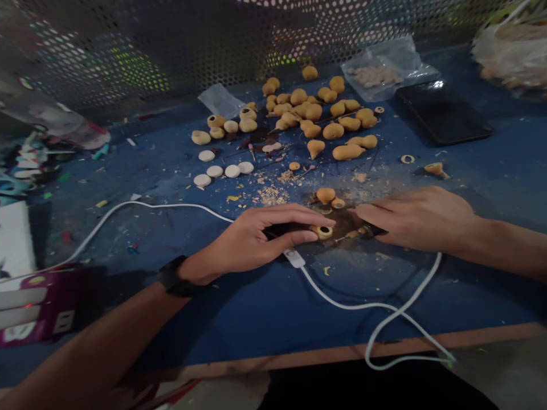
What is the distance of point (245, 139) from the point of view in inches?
12.97

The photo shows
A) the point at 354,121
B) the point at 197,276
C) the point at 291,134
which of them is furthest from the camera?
the point at 291,134

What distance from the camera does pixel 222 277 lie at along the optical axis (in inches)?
9.07

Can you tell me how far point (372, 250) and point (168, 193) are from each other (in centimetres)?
32.5

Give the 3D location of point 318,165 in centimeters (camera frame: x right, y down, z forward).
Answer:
(7.0, -8.0, 27.2)

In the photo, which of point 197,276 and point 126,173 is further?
point 126,173

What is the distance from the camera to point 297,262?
0.689ft

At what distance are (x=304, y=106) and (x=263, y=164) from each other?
5.53 inches

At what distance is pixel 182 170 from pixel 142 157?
10.4cm

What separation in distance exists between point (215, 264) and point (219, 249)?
0.019m

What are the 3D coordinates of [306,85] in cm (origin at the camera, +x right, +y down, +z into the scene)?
(6.7, -31.8, 36.4)

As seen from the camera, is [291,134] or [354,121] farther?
[291,134]

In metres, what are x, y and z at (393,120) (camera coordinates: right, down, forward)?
(0.198, -0.185, 0.281)

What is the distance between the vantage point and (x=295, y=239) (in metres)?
0.185

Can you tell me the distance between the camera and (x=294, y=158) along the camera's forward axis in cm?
28.8

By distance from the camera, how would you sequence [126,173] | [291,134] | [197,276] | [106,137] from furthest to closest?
1. [106,137]
2. [126,173]
3. [291,134]
4. [197,276]

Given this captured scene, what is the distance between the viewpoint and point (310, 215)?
0.178 metres

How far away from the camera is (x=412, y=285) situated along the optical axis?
7.05 inches

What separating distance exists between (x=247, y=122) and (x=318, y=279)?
33.4cm

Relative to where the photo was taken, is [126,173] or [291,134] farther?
[126,173]

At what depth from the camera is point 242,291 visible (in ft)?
0.727

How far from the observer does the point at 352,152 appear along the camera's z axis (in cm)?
25.2

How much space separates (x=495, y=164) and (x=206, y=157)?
427 mm
